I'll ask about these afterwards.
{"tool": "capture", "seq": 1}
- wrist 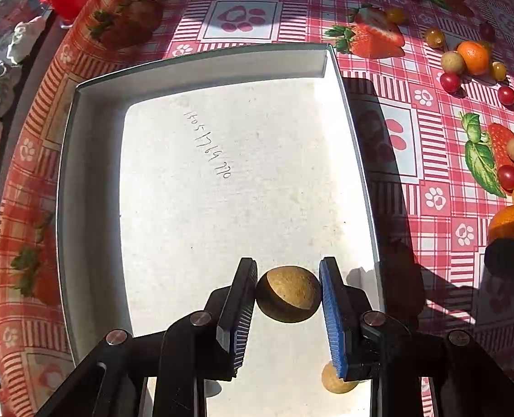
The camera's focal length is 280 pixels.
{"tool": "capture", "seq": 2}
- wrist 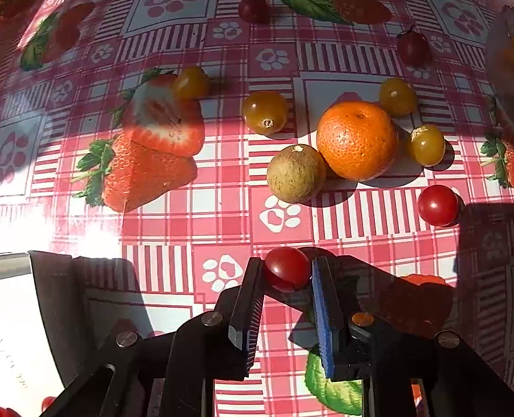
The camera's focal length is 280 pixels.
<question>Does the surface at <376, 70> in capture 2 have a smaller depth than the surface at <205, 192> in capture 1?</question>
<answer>yes</answer>
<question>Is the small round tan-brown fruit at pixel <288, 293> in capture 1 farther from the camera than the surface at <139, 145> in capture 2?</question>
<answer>no</answer>
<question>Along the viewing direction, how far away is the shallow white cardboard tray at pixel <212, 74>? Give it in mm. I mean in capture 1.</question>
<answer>203 millimeters</answer>
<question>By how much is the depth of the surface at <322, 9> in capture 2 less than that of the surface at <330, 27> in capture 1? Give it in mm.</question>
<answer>65 millimeters</answer>
